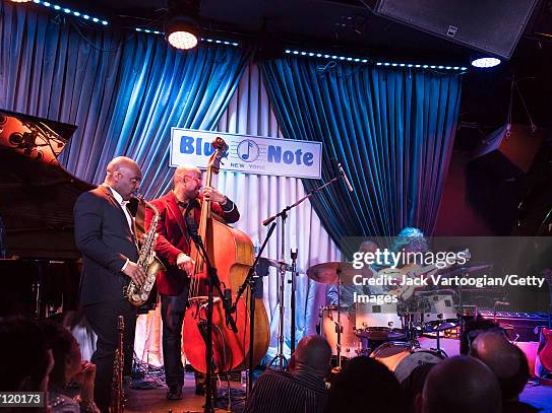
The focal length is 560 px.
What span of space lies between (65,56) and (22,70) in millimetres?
530

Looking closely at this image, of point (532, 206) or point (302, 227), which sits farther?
point (532, 206)

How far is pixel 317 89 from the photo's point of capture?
7.74m

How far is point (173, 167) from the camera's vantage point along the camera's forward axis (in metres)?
6.95

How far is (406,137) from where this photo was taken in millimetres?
8011

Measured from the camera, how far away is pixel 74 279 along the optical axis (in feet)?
14.2

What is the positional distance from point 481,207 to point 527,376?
23.0 feet

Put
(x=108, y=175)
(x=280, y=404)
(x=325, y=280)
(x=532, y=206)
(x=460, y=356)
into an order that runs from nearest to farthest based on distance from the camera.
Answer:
(x=460, y=356)
(x=280, y=404)
(x=108, y=175)
(x=325, y=280)
(x=532, y=206)

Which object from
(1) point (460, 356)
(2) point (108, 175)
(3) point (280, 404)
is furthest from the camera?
(2) point (108, 175)

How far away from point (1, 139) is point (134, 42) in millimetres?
3323

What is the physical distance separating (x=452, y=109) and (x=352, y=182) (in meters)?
1.97

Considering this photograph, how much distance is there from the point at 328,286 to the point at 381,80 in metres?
3.11

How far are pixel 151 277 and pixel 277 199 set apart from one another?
12.1ft

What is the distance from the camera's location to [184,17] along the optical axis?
5934 millimetres

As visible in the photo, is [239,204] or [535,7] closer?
[535,7]

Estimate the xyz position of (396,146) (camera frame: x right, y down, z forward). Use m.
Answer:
(1.74, -0.86, 7.97)

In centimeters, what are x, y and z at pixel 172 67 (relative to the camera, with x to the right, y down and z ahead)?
(-133, -178, 715)

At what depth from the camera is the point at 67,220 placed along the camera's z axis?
4.75 metres

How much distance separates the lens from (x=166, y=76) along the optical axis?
7.09 metres

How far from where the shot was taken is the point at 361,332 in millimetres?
5776

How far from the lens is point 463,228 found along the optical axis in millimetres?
8705

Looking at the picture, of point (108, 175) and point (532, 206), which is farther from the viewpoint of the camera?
point (532, 206)

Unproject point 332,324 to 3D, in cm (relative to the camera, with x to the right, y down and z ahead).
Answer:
(66, 137, 644)
